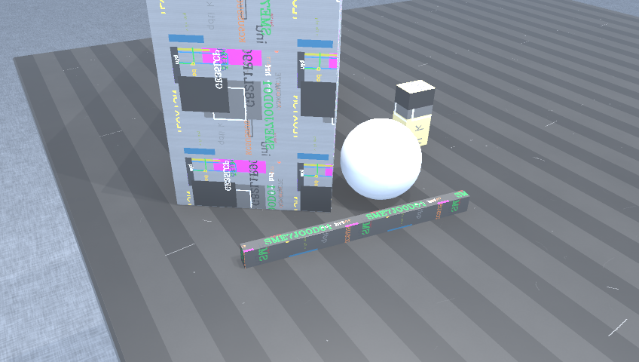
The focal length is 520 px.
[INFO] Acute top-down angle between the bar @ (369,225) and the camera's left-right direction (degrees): 23 degrees
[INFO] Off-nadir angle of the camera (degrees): 57 degrees
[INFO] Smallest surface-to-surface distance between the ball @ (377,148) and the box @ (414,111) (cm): 4.0 centimeters
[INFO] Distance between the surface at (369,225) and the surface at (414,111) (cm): 12.8 centimeters
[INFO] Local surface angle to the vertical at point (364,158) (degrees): 26 degrees
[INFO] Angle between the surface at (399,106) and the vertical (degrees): 0 degrees
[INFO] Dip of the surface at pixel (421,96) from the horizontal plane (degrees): 90 degrees
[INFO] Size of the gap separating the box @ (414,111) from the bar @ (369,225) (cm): 8.2 centimeters
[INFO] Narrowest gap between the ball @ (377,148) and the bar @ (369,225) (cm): 1.0 centimeters
